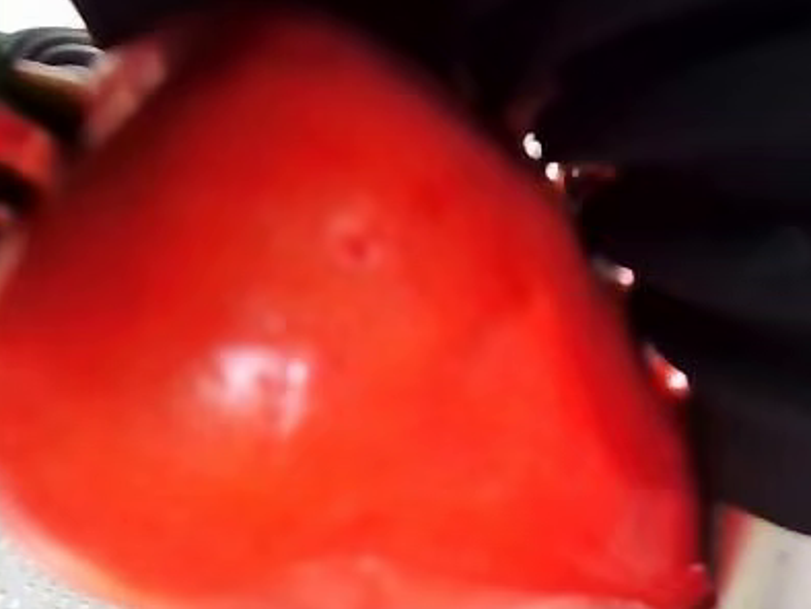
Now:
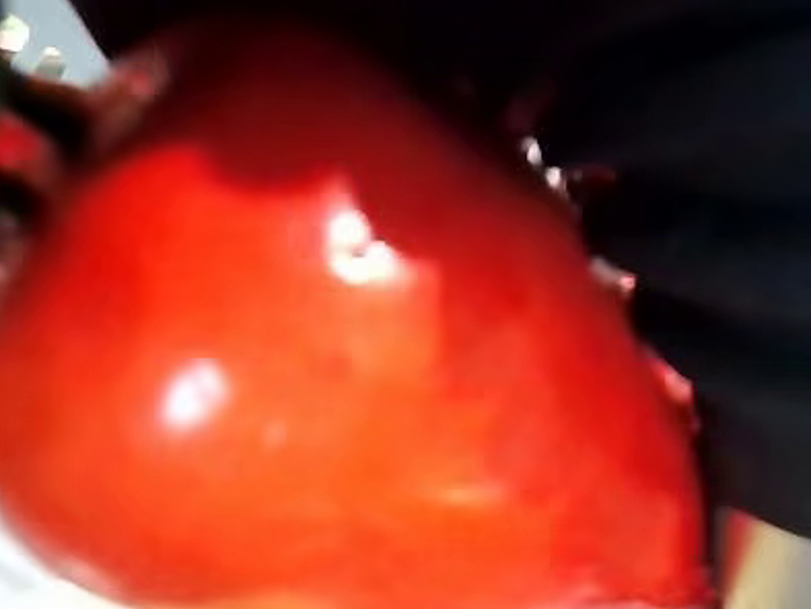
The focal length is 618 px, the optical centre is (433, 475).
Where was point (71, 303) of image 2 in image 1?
moved
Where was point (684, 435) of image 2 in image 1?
on the gripper
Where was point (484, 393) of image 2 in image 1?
moved
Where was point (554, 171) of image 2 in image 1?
on the gripper
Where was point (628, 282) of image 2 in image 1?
on the gripper
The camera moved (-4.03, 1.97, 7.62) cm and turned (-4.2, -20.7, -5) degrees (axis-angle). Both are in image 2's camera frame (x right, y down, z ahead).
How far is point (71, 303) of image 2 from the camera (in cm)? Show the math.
In image 1: it moved, so can't triangulate
Depth by eye ≈ 5.5 cm
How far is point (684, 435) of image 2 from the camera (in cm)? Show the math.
In image 1: it moves with the camera, so can't triangulate
Depth by eye ≈ 7.7 cm
